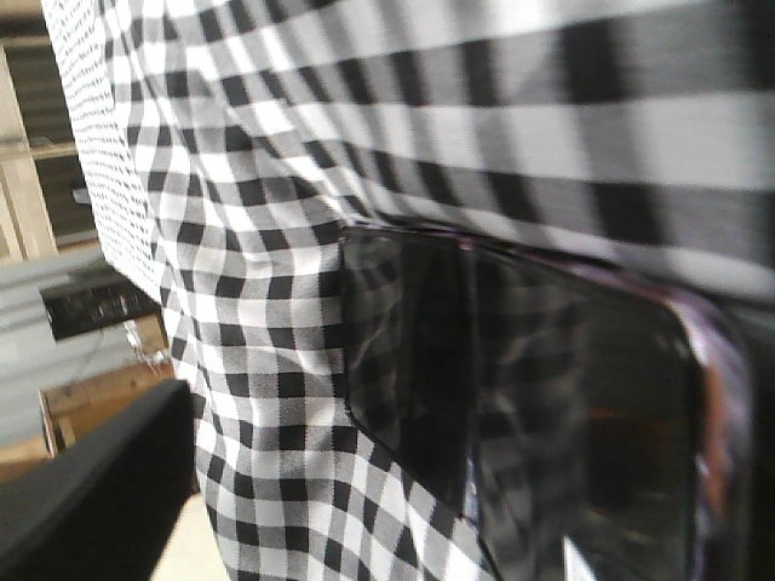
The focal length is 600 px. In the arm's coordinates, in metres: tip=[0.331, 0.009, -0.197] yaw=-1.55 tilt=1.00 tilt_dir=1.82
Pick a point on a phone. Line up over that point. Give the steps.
Phone: at (563, 396)
Where the gripper would land: (491, 372)
Error right in the picture: about 0.021 m
Error up in the picture: about 0.013 m (as if seen from straight overhead; perspective puts the point's pixel below the landing spot)
Picture right, in the arm's axes = (cos(yaw), sin(yaw)) = (cos(-1.55), sin(-1.55)) = (0.021, -1.000)
Picture up, in the arm's axes = (-sin(yaw), cos(yaw)) = (1.000, 0.021)
Move = error right * picture right + error up * picture up = 0.021 * (0.021, -1.000) + 0.013 * (1.000, 0.021) = (0.013, -0.021) m
Goal = tip + move = (0.331, 0.009) + (0.013, -0.021) = (0.344, -0.012) m
Length of the move = sqrt(0.013^2 + (-0.021)^2) = 0.025 m
Lined up already (within 0.02 m)? 0.025 >= 0.02, so no
